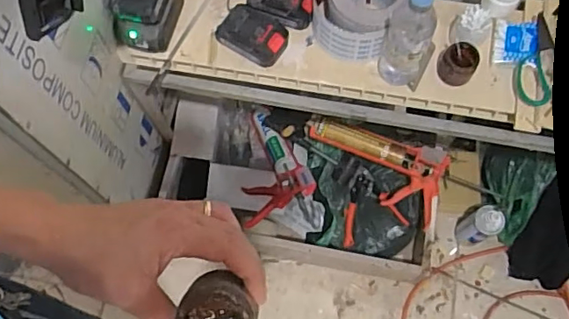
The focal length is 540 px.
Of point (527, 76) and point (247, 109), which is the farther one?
point (247, 109)

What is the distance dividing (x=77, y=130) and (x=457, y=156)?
2.835 feet

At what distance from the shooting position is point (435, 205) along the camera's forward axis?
1.206 metres

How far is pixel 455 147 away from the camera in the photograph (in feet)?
4.419

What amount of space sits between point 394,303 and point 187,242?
3.261 feet

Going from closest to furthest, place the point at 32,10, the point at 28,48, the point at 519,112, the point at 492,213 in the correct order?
the point at 32,10
the point at 28,48
the point at 519,112
the point at 492,213

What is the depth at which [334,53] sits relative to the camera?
3.041 ft

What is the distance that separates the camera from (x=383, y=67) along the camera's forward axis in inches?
35.92

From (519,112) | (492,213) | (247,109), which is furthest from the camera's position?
(247,109)

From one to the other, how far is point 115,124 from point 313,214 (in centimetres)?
53.5

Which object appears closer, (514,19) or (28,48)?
(28,48)

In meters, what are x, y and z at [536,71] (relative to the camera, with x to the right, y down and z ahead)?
(0.413, -0.145, 0.894)

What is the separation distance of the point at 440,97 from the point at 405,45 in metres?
0.157

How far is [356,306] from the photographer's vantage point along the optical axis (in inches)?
50.25

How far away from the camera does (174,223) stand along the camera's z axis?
384 mm

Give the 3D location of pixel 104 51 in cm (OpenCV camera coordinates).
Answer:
(-29.9, -18.0, 90.3)

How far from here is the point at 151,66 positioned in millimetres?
979

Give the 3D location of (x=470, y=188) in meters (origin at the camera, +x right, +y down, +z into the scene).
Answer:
(0.433, 0.069, 1.269)

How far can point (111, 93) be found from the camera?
95.4cm

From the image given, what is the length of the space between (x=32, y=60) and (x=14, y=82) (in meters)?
0.051

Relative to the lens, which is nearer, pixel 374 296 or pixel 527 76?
pixel 527 76

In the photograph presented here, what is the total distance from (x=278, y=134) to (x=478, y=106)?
0.492m

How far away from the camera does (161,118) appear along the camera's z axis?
1.212 meters
